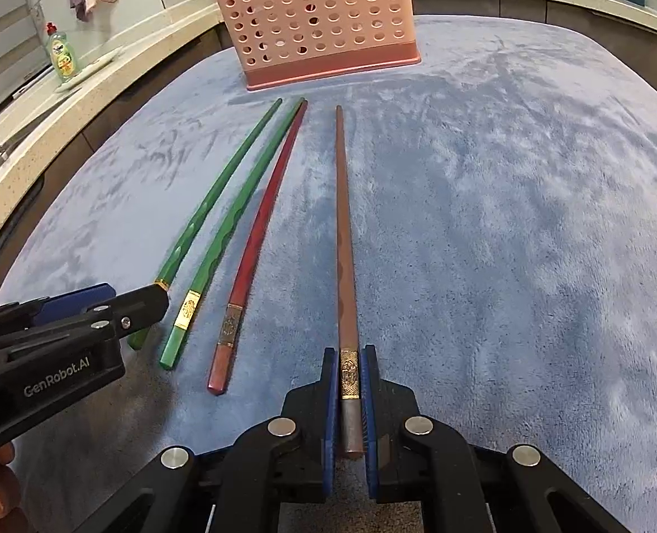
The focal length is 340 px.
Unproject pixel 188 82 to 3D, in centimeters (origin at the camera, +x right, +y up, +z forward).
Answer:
(-21.5, 27.7, 43.9)

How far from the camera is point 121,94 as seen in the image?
0.449 m

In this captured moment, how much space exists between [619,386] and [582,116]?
205 millimetres

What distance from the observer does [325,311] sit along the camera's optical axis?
14.3 cm

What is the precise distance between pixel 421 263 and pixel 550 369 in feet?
0.231

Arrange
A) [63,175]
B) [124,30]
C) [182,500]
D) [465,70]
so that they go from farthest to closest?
1. [124,30]
2. [63,175]
3. [465,70]
4. [182,500]

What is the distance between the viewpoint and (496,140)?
0.186 meters

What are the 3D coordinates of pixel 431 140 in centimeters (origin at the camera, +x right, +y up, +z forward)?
(6.3, 7.9, 19.9)

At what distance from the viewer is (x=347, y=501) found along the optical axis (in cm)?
9.4

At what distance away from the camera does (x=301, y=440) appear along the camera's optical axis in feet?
0.247

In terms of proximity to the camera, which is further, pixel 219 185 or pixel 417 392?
pixel 219 185

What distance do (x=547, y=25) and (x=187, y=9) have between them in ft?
2.921

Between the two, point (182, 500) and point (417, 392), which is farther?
point (417, 392)

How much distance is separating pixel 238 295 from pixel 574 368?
14.3 cm

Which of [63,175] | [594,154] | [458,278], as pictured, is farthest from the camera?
[63,175]

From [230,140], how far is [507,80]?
0.791 feet

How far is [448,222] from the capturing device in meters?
0.156

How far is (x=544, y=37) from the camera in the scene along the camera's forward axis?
1.054 feet

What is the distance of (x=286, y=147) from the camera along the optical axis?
0.745 ft

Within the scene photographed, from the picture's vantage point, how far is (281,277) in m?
0.159

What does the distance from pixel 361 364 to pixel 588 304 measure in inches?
3.78

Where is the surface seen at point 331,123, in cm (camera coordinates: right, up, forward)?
(0.1, 10.5, 23.8)

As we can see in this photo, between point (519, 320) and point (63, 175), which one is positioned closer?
point (519, 320)
